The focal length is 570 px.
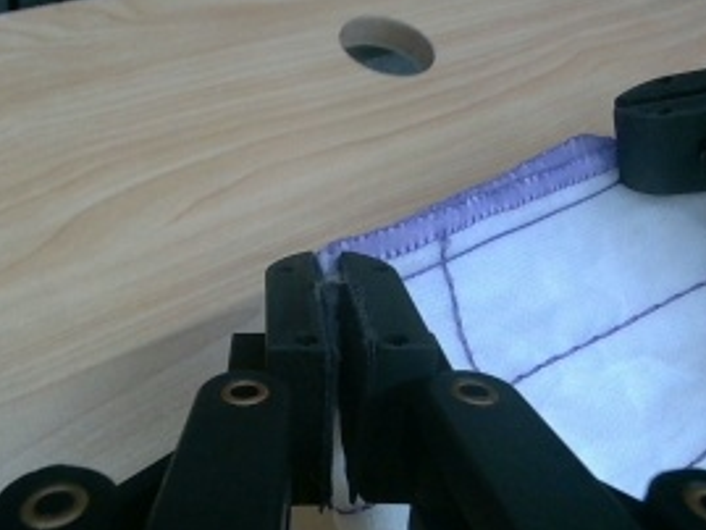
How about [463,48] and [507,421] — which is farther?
[463,48]

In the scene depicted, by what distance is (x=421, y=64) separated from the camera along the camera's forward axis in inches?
12.16

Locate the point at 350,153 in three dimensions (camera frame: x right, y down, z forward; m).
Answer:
(-0.002, -0.047, 0.246)

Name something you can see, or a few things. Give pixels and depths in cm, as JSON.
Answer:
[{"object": "cloth", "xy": [612, 313], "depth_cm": 15.6}]

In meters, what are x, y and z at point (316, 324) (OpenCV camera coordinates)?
(-0.006, 0.009, 0.084)

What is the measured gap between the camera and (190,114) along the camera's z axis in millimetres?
237

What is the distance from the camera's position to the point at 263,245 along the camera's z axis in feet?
0.677

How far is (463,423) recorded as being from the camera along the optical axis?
0.219 feet

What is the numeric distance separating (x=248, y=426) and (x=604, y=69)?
0.328 meters

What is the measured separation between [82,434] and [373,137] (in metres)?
0.169

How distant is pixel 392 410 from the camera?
78 millimetres

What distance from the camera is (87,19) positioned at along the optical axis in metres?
0.258

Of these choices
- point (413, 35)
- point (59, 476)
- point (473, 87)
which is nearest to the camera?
point (59, 476)

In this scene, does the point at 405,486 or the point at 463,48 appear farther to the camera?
the point at 463,48

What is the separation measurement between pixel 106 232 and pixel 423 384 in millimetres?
155

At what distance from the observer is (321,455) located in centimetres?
8.1

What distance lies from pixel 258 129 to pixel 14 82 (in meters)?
0.104

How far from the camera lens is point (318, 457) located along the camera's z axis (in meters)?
0.081
